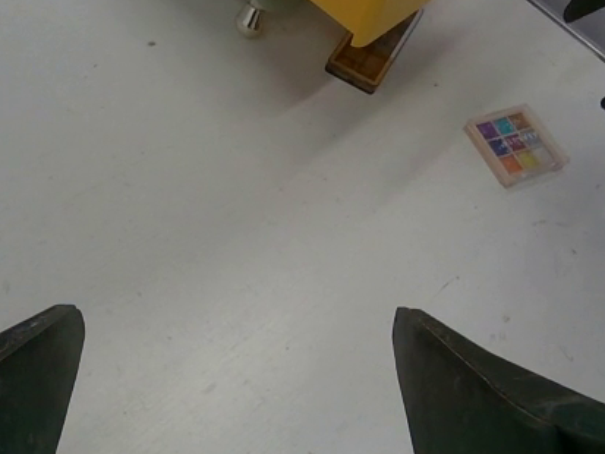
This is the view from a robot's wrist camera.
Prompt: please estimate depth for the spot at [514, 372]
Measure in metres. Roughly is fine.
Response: 0.10

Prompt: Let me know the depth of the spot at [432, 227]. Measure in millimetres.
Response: 482

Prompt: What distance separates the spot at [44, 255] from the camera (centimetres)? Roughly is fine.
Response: 39

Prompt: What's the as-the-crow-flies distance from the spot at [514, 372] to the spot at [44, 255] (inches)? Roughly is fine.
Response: 14

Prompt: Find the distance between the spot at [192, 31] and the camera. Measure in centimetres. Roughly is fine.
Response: 53

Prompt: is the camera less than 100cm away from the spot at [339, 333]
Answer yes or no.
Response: Yes

